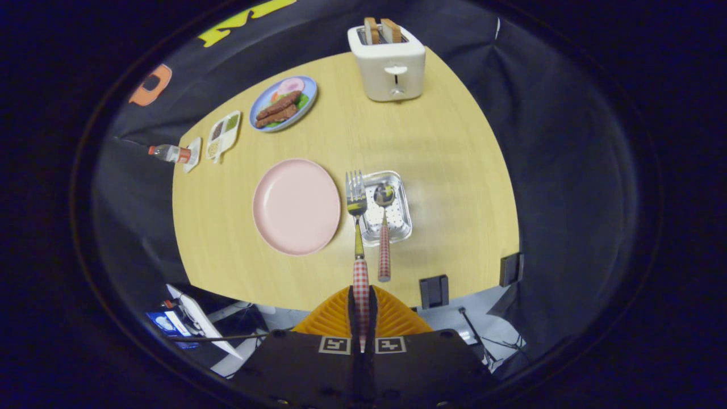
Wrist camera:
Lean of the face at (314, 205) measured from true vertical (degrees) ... 89
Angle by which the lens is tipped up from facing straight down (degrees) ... 9
